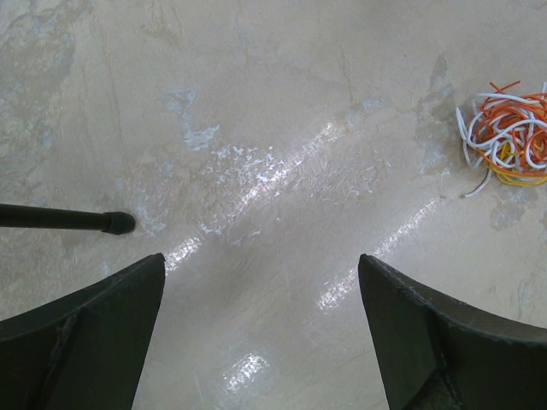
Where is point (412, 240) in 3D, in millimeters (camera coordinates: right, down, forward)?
(120, 29, 299)

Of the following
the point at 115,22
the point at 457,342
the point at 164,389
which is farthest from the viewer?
the point at 115,22

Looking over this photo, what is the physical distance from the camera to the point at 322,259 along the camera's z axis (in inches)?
11.39

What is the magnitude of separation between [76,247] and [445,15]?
39.7 centimetres

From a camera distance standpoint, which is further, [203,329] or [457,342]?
[203,329]

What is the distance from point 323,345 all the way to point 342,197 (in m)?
0.13

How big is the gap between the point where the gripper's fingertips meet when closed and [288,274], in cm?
14.2

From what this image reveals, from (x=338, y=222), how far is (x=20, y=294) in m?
0.27

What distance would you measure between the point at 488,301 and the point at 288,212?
20.1 cm

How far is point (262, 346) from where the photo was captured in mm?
278

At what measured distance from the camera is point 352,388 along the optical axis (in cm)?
28.3

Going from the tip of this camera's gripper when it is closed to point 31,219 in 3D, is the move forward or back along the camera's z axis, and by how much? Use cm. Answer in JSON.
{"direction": "forward", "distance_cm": 4.5}

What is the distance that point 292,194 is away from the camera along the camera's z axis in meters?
0.29

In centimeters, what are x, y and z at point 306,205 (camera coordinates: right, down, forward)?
(2.4, -0.2, 29.2)

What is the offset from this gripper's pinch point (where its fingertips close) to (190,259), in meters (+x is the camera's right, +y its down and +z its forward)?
(-0.066, 0.019, 0.130)

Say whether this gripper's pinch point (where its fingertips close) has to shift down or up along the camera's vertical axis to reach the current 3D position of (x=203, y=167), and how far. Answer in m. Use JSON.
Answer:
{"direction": "up", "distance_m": 0.059}

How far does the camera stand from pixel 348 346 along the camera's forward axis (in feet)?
0.94

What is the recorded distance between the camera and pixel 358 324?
0.944 feet

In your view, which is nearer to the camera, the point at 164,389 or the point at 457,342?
the point at 457,342

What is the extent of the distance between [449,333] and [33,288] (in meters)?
0.31

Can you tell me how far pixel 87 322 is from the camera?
8.7 centimetres

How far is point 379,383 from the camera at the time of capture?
11.24 inches

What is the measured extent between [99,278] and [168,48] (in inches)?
8.12

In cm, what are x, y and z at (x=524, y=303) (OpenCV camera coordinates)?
(22.7, 8.9, 30.4)

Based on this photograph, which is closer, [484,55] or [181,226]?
[181,226]

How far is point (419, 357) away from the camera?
8.8 centimetres

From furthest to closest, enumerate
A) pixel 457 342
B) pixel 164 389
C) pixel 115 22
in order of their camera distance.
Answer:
pixel 115 22
pixel 164 389
pixel 457 342
